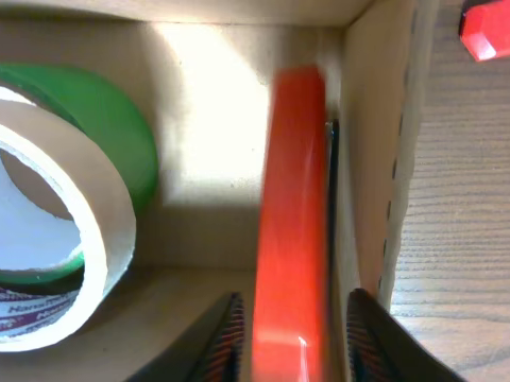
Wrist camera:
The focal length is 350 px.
Q1. The gripper should back off from the white tape roll near x=12, y=322; which way should it move sideways?
A1. Right.

Q2. To line up sideways with the green tape roll near x=68, y=90, should the gripper move to the left or to the right?
A2. Left.

Q3. If the robot picked up the green tape roll near x=68, y=90, which way would it have to carry it in the image to reach the white tape roll near x=12, y=322, down or up?
A3. Down.

Q4. Would the gripper's fingertips be past the green tape roll near x=68, y=90 after a 3 inches push forward? Write 1 for yes and 0 for no.
A4. 1

